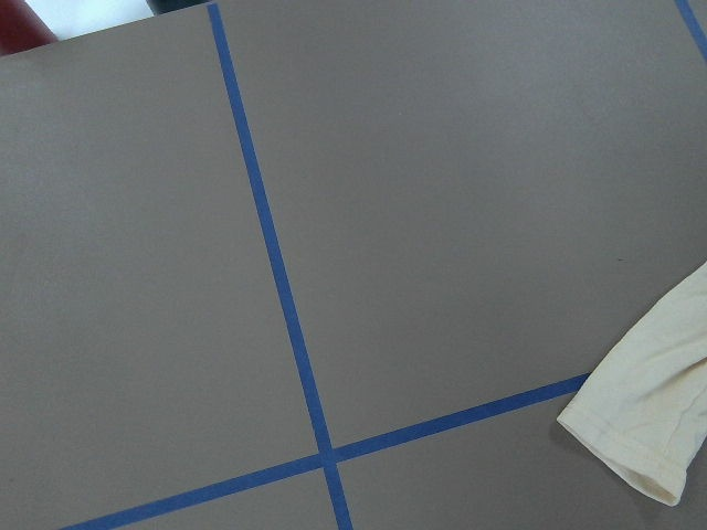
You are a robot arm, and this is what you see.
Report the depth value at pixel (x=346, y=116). 0.435 m
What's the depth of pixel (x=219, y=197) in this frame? 0.421 m
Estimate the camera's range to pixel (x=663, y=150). 0.423 m
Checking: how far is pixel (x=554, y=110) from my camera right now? 0.432 m
